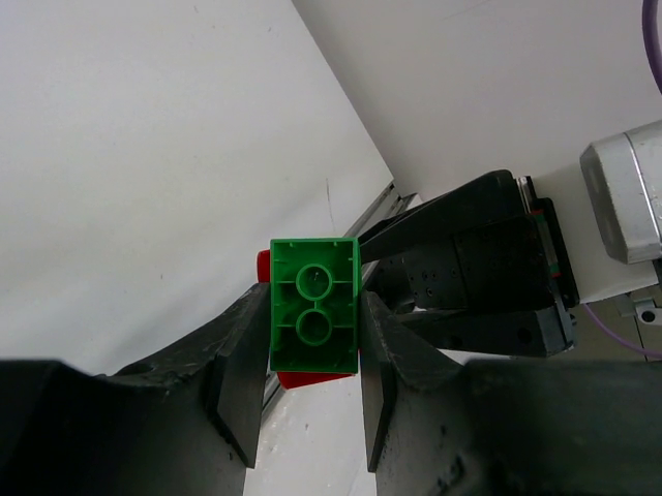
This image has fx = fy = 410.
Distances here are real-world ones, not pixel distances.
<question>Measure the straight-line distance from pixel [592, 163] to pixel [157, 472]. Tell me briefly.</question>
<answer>They're about 150 millimeters apart.</answer>
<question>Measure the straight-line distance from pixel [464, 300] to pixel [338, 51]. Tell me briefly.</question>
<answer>They're about 717 millimeters apart.</answer>
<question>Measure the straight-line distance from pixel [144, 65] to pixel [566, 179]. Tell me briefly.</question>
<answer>They're about 444 millimeters apart.</answer>
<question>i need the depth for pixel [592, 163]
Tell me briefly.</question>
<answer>Roughly 135 millimeters from the viewpoint.</answer>
